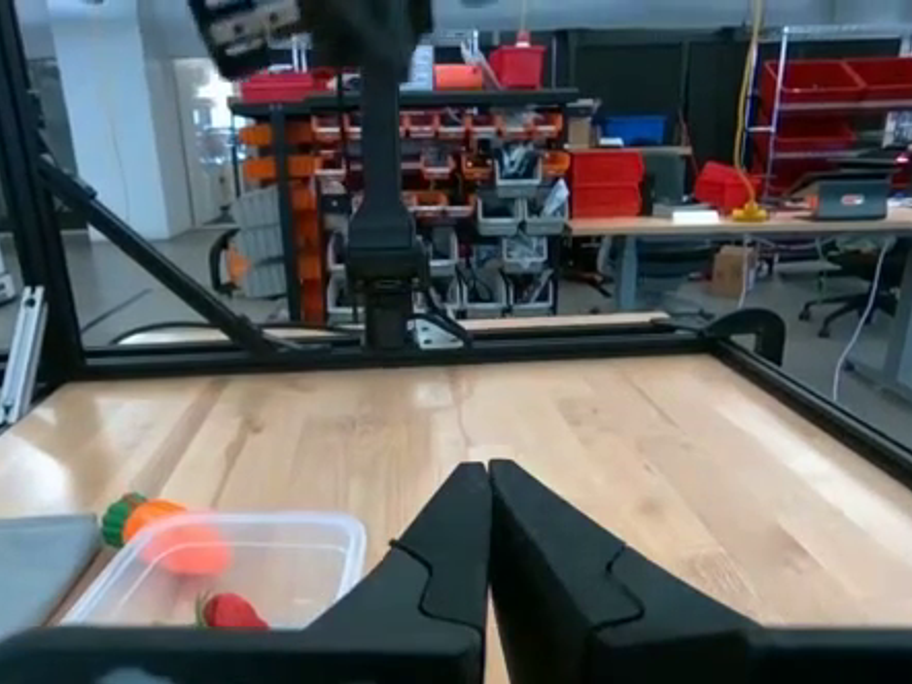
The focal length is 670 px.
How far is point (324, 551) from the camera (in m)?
0.352
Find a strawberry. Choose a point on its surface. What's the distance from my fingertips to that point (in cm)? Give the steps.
Where the fingertips would meet: at (486, 486), depth: about 10.9 cm
Strawberry: at (225, 610), depth: about 32.7 cm
Ahead = object depth - fingertip depth = 32.7 - 10.9 = 21.8 cm
Right of the fingertips: about -10.6 cm
Down from the fingertips: about 9.8 cm
Distance = sqrt(ahead^2 + right^2 + down^2) = sqrt(21.8^2 + (-10.6)^2 + 9.8^2) = 26.1 cm
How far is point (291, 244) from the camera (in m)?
2.330
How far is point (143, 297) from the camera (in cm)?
347.2
